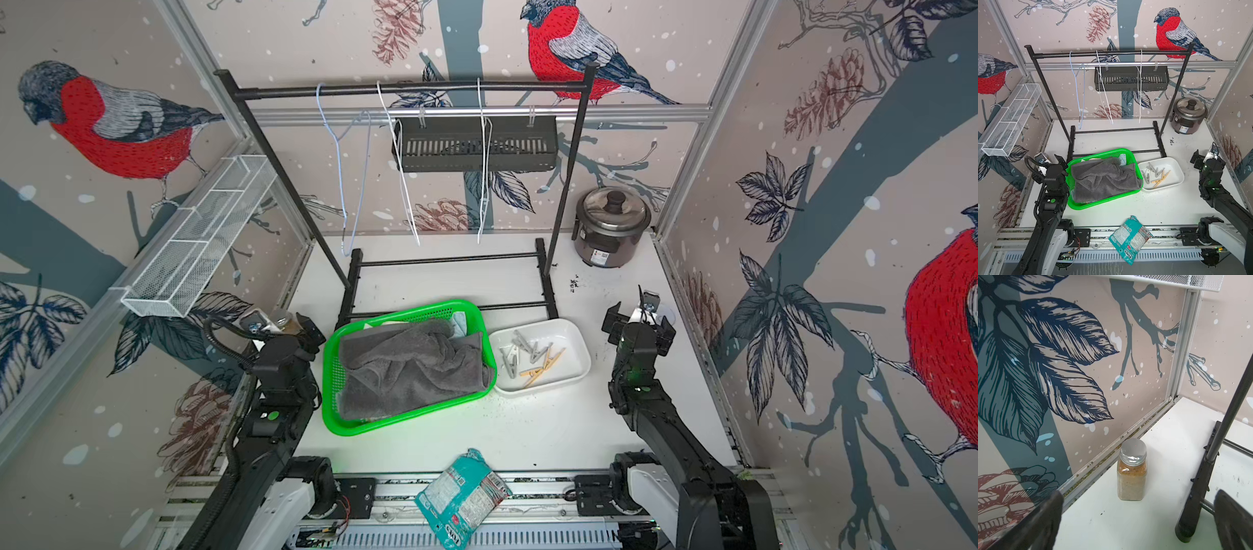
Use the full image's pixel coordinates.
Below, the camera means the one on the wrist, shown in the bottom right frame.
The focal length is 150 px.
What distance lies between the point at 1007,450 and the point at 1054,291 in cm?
22.4

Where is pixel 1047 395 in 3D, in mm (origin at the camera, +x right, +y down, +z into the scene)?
(-107, -26, 269)

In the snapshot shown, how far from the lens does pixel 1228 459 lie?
347 millimetres

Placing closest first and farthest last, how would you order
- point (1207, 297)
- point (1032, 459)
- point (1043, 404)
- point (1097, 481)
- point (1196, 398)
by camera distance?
point (1043, 404), point (1032, 459), point (1097, 481), point (1207, 297), point (1196, 398)

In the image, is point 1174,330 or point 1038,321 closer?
point 1038,321

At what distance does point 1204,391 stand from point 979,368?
0.59 meters

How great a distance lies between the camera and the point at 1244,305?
1.201ft

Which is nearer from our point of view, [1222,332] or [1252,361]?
[1252,361]

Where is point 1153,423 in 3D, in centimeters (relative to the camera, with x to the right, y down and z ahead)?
(11.9, 3.0, 46.7)

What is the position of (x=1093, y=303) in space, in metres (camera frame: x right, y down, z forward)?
(-0.034, -0.168, 0.257)

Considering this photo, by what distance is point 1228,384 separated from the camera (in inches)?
18.51

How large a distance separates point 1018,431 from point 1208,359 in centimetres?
55.0

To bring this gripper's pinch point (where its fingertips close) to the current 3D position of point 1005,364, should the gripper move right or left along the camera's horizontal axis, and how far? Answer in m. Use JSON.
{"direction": "left", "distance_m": 0.149}

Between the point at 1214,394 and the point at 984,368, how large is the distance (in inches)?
23.53

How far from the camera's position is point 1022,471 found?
29.4 centimetres

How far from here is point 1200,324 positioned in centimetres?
45.9

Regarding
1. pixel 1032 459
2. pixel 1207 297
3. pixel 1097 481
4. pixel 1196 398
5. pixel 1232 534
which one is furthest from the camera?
pixel 1196 398

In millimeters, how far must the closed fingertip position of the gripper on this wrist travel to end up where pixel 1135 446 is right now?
153

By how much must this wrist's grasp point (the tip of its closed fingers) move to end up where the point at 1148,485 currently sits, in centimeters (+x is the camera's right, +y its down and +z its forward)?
(5.5, 9.3, 22.0)

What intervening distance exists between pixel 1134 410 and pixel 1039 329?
1.071ft

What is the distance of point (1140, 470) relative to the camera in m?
0.24

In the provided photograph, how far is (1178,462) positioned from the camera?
0.35 meters

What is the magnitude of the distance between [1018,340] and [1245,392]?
33.4cm

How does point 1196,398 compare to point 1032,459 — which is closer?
point 1032,459

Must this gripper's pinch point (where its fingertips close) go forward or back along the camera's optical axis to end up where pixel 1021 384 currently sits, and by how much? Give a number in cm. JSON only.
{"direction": "forward", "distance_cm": 14.1}

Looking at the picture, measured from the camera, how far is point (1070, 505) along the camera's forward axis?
30.7 centimetres

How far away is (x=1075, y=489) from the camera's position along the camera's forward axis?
352 mm
